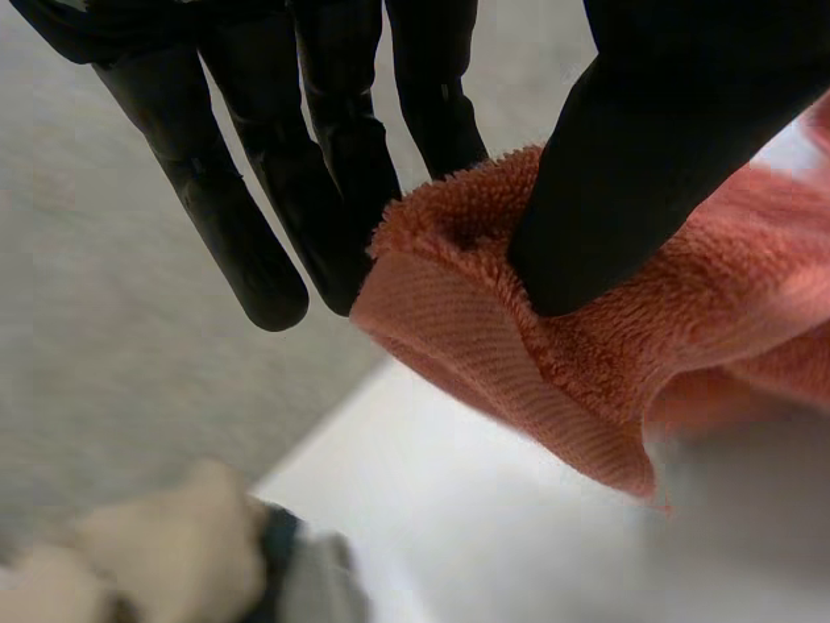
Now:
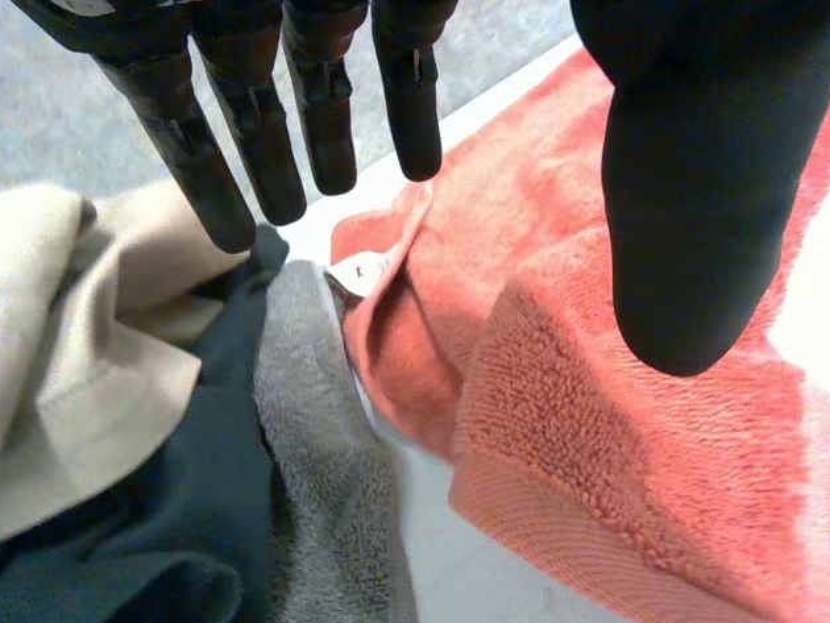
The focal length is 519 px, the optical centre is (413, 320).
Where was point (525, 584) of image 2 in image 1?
out of view
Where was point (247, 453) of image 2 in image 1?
out of view
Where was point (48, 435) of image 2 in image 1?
out of view
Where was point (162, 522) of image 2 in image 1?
out of view
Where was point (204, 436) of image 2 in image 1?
out of view
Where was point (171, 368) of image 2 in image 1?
out of view
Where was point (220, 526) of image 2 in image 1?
out of view
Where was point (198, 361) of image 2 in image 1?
out of view
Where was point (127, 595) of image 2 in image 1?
out of view
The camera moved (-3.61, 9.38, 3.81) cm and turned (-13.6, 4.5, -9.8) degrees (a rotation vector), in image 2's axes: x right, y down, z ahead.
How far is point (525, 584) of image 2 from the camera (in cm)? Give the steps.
In image 1: out of view, so can't triangulate
Depth ≈ 16.0 cm
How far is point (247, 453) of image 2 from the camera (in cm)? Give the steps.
In image 1: out of view, so can't triangulate
Depth ≈ 18.7 cm
